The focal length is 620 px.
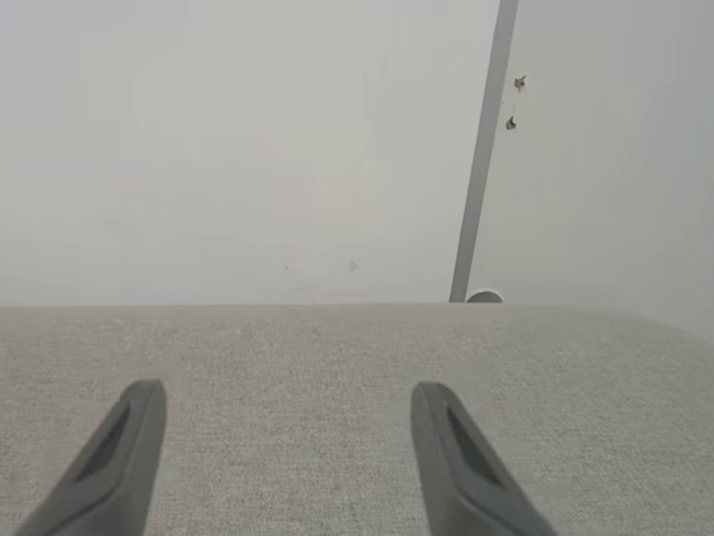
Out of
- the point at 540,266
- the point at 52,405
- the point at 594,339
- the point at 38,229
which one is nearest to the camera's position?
the point at 52,405

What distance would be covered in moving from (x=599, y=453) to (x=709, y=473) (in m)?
0.050

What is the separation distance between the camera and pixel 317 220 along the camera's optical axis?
588 mm

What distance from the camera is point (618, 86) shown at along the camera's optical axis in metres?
0.647

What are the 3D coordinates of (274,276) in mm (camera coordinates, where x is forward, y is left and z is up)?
(604, 79, -8)

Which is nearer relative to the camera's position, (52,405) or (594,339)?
(52,405)

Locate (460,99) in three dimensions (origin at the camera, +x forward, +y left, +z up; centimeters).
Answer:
(56.5, -8.7, 14.2)

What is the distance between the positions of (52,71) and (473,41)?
0.344 m

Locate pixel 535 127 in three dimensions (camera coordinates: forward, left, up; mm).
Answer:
(650, -172, 135)

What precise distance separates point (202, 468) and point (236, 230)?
353 millimetres

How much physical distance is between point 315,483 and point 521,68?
0.494m

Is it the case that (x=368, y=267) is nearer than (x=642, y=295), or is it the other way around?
(x=368, y=267)

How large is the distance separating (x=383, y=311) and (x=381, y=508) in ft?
0.649

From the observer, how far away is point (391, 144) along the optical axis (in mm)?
571

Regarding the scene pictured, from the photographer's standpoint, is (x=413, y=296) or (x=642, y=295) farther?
(x=642, y=295)

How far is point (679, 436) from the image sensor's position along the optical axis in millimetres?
318

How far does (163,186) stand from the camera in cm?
55.1

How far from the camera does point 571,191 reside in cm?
68.4

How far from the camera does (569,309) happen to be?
0.469 m

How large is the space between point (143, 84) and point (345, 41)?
169 mm

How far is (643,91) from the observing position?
65.1cm

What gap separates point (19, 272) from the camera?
0.558m

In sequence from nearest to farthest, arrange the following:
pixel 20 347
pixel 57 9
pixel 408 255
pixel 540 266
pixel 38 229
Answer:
pixel 20 347
pixel 57 9
pixel 38 229
pixel 408 255
pixel 540 266
